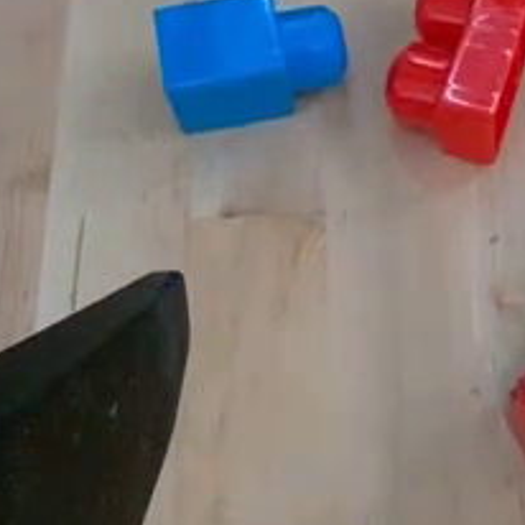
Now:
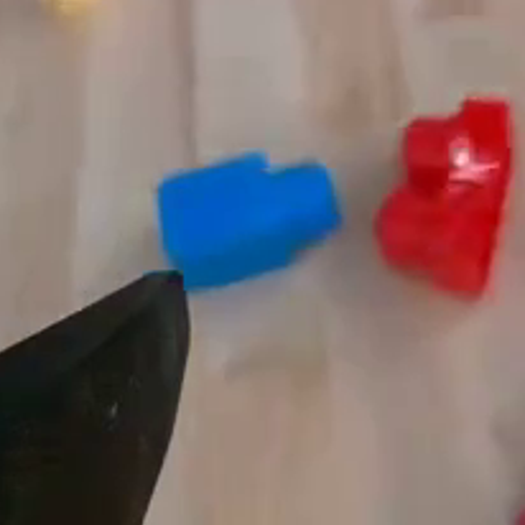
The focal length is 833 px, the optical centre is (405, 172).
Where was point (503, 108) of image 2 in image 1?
out of view
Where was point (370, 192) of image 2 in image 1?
[382, 44]
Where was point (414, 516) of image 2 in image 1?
[405, 375]
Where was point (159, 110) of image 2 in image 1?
out of view
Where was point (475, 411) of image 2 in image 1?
[475, 277]
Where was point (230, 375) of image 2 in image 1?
[223, 222]
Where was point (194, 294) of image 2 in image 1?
[189, 136]
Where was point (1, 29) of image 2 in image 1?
out of view
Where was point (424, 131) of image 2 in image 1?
out of view
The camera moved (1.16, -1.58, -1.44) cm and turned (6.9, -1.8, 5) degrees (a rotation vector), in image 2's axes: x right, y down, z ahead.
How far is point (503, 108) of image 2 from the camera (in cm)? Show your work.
Same point in image 1: out of view, so can't triangulate
Depth by eye ≈ 29.1 cm
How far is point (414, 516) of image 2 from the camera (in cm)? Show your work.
Same point in image 1: (405, 375)
Lens distortion: small
Corrected for the turn = (405, 375) rotated by (-6.9, 1.8, -5) degrees = (455, 483)
Shift in x = 455 - 414 = 41 px
Pixels from centre = 455 - 405 = 50 px
Depth = (focal length * move right - pixels from centre * move ahead) / shift = (833 * 1.16 - 50 * (-1.44)) / 41 = (966.28 - (-72)) / 41 = 1038.28 / 41 = 25.3 cm
